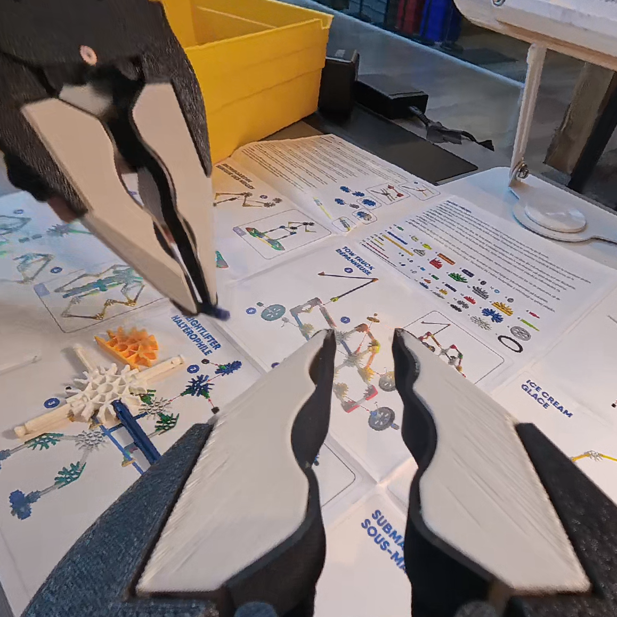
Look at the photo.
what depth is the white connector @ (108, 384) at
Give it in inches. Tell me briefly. The white connector @ (108, 384) appears at a camera distance of 9.9 inches.
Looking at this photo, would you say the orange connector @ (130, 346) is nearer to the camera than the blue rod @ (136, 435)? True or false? false
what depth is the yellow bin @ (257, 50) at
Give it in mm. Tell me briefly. The z-distance from the camera to the yellow bin @ (257, 50) is 471 millimeters.
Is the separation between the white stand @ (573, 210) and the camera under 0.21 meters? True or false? false
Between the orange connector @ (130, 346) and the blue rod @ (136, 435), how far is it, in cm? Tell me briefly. The distance from the blue rod @ (136, 435) to the orange connector @ (130, 346) is 6.5 centimeters.
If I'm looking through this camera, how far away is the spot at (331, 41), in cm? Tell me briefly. Looking through the camera, the spot at (331, 41) is about 411.0 centimeters away.
